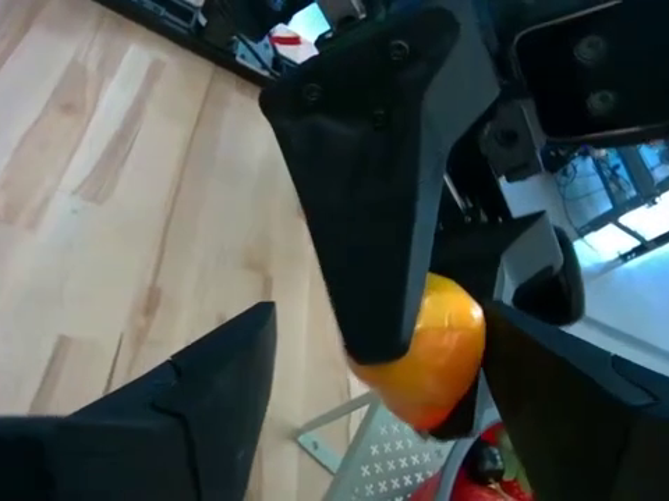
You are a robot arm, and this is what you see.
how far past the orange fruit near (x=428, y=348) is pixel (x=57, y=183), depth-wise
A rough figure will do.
33 cm
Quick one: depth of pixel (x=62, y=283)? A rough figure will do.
38 cm
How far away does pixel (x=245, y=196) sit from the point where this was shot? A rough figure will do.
53 cm
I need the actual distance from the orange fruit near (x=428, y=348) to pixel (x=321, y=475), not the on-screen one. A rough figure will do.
38 cm
